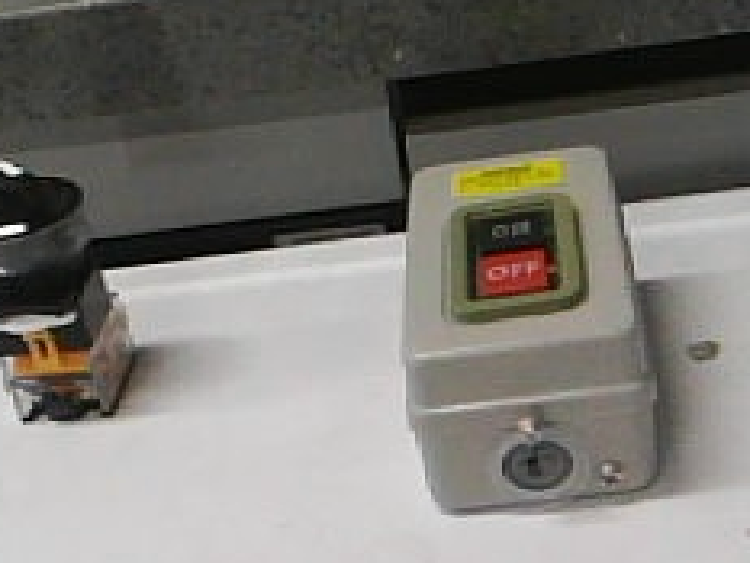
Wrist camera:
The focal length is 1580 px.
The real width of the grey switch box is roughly 2.2 inches.
